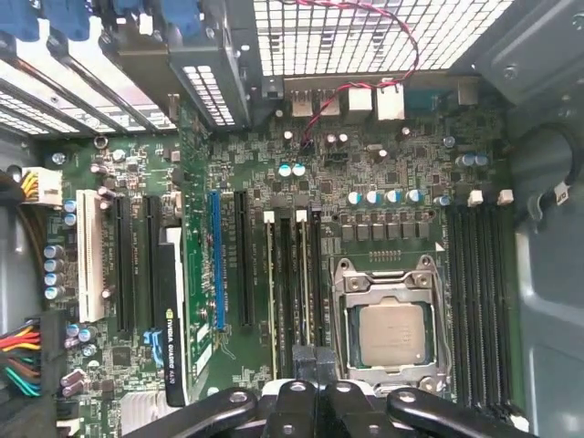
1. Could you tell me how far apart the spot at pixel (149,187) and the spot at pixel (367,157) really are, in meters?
0.152 meters.
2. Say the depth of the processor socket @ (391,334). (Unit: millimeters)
239 millimeters.
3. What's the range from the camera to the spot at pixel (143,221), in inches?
9.6 inches.
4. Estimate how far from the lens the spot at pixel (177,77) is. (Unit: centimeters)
16.2 centimeters.
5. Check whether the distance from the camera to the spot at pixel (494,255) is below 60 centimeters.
Yes.
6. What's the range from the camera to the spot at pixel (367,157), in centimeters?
25.0 centimeters.
